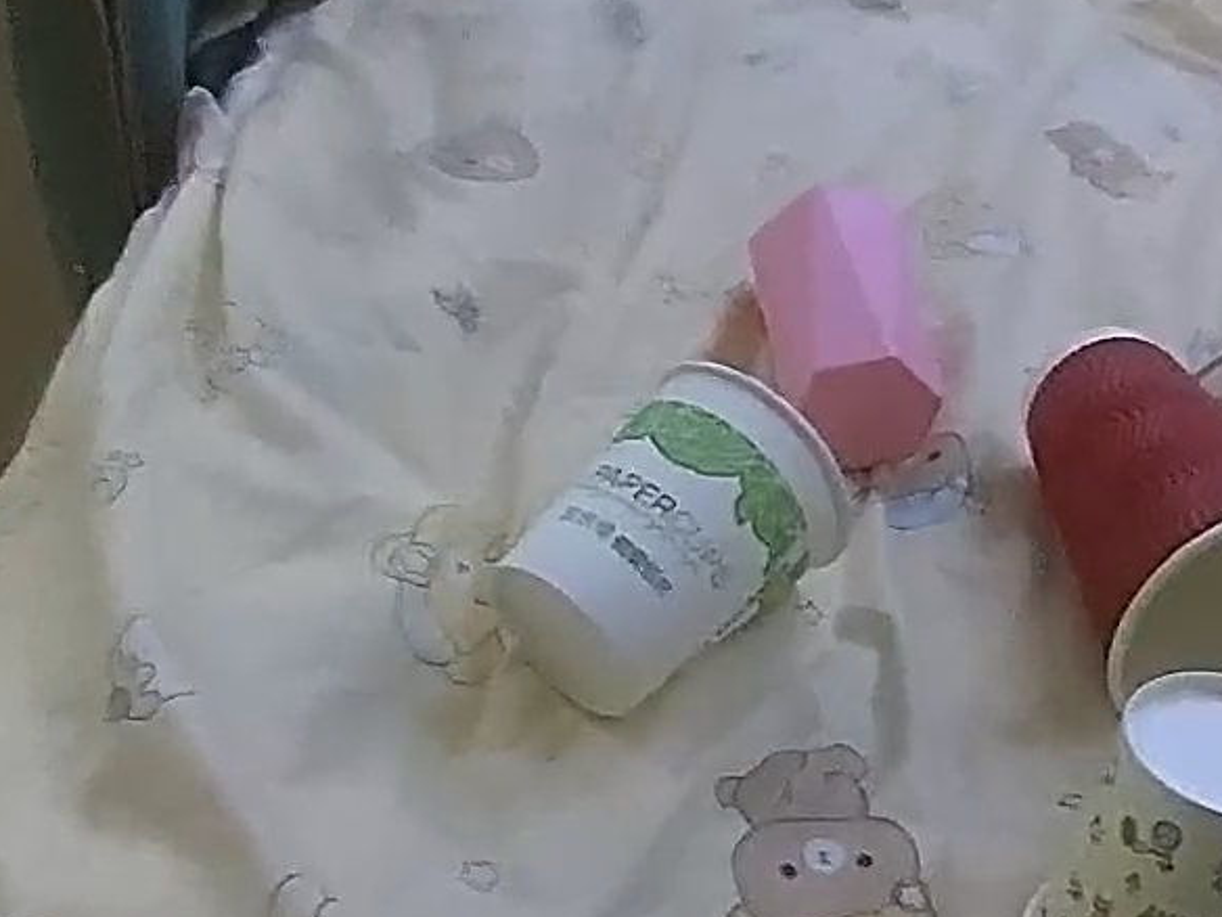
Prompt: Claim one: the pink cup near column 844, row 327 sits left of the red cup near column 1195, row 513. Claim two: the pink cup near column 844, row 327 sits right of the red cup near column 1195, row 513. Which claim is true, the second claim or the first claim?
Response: the first claim

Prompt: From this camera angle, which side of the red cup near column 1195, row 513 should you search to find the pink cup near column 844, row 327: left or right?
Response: left

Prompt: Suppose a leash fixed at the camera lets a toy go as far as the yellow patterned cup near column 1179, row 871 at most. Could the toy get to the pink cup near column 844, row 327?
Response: no

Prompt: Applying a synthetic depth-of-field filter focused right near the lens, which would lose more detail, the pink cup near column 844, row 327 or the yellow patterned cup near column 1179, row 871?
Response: the pink cup

